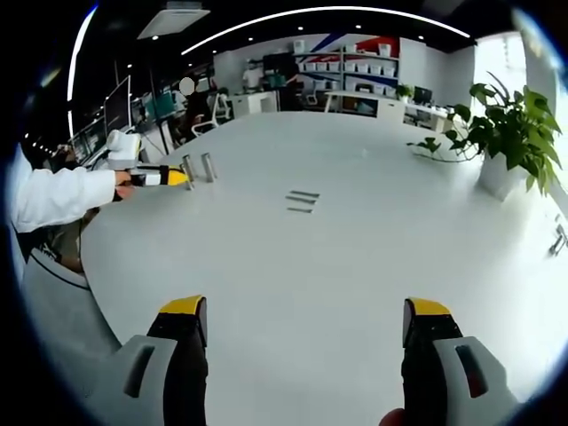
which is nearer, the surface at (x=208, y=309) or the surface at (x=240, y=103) the surface at (x=208, y=309)
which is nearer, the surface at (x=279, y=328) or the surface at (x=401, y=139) the surface at (x=279, y=328)
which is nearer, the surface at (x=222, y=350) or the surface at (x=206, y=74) the surface at (x=222, y=350)
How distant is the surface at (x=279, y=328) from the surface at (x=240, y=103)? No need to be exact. 373 cm
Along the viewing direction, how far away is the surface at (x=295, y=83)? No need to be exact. 352 cm
